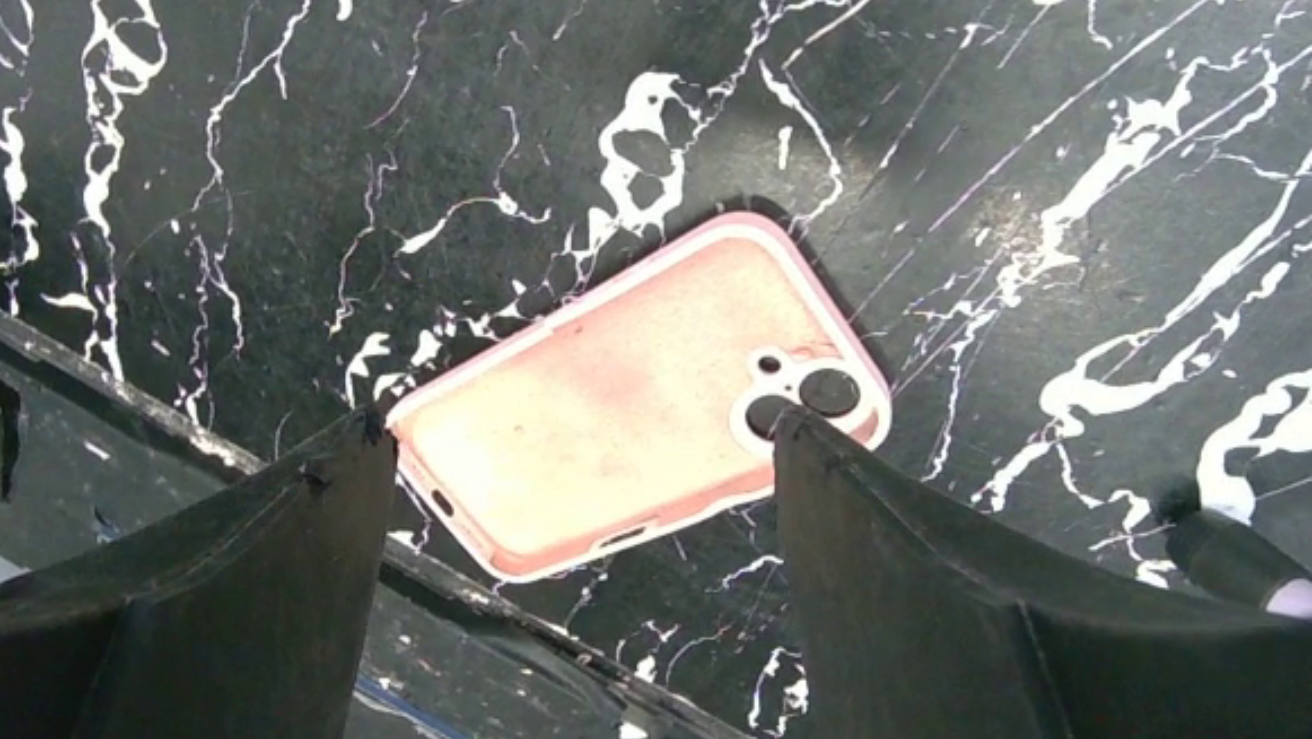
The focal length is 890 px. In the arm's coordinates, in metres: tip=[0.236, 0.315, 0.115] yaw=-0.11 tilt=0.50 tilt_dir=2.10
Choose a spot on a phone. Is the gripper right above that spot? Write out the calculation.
Phone: pixel (613, 425)
Going straight down, the gripper lands at: (696, 234)
Error right in the image: about -0.023 m
Error up in the image: about -0.068 m
Image right, in the arm's axes = (cos(yaw), sin(yaw)) = (cos(-0.11), sin(-0.11)) = (0.994, -0.110)
Image up, in the arm's axes = (-sin(yaw), cos(yaw)) = (0.110, 0.994)
Move = error right * image right + error up * image up = -0.023 * (0.994, -0.110) + (-0.068) * (0.110, 0.994) = (-0.030, -0.065) m
New position = tip + move = (0.236, 0.315) + (-0.030, -0.065) = (0.206, 0.250) m
Length of the move = sqrt((-0.030)^2 + (-0.065)^2) = 0.072 m
Lined up (within 0.02 m)? 0.072 >= 0.02, so no
